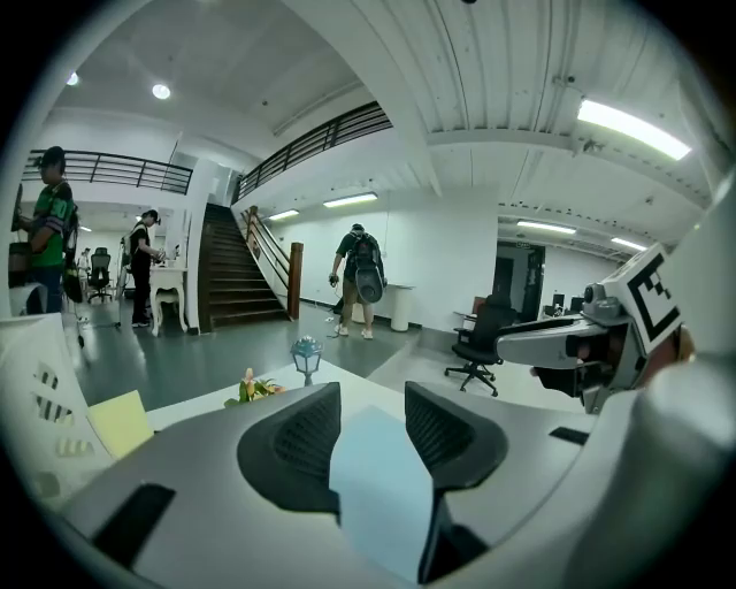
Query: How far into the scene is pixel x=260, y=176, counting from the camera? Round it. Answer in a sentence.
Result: The image puts pixel x=260, y=176 at a depth of 3.6 m.
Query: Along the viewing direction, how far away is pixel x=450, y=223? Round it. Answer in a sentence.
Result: As far as I can tell, pixel x=450, y=223 is 2.7 m from the camera.
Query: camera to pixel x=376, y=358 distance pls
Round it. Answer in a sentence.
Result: Pixel x=376, y=358 is at a depth of 1.8 m.
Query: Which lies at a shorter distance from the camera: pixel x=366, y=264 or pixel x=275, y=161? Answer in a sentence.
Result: In the comparison between pixel x=366, y=264 and pixel x=275, y=161, the closer to the camera is pixel x=366, y=264.
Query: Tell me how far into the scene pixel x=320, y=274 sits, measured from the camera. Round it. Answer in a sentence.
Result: Pixel x=320, y=274 appears at a camera distance of 4.0 m.
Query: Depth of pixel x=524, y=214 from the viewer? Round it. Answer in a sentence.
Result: The distance from the camera to pixel x=524, y=214 is 2.5 m.
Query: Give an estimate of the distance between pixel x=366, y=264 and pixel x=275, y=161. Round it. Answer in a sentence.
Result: The straight-line distance between pixel x=366, y=264 and pixel x=275, y=161 is 3.8 m.
